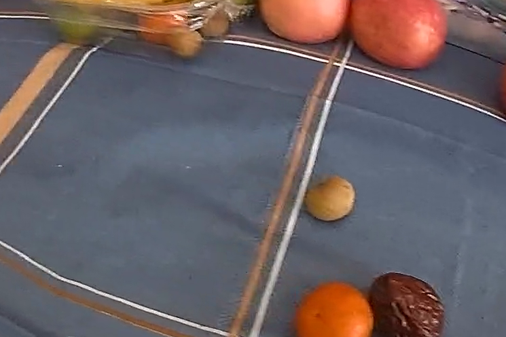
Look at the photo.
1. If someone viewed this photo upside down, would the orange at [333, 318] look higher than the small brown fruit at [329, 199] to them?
yes
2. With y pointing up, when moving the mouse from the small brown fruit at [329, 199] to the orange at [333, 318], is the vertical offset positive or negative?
negative
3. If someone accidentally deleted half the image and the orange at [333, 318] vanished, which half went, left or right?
right
